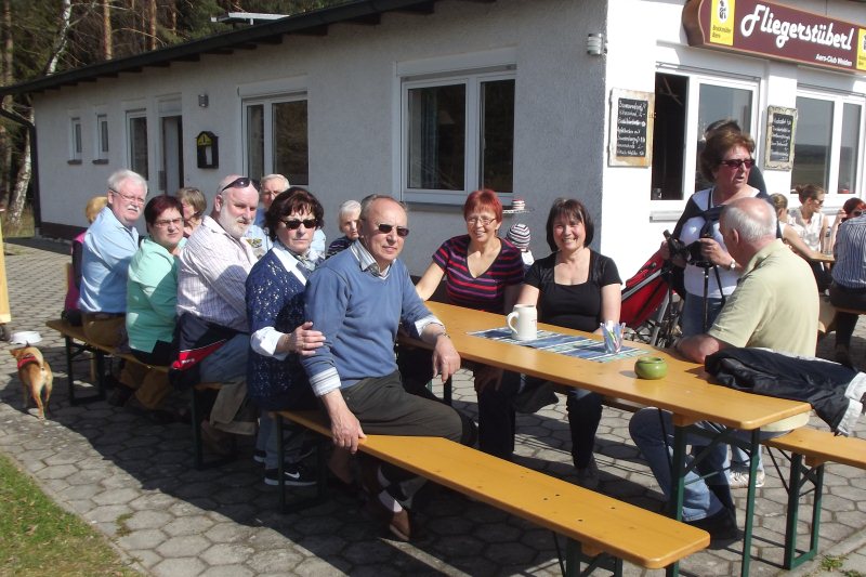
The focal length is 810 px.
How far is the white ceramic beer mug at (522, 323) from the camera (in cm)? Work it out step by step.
Endpoints: (521, 304), (522, 341)
Physical size ≈ 17.3 cm
Size in pixels = √((522 − 521)² + (341 − 304)²) = 37 px
Depth = focal length × physical size / size in pixels = 810 × 17.3 / 37 = 378.7 cm
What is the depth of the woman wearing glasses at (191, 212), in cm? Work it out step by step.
Endpoints: (180, 188), (188, 237)
Physical size ≈ 36.9 cm
Size in pixels = √((188 − 180)² + (237 − 188)²) = 50 px
Depth = focal length × physical size / size in pixels = 810 × 36.9 / 50 = 597.8 cm
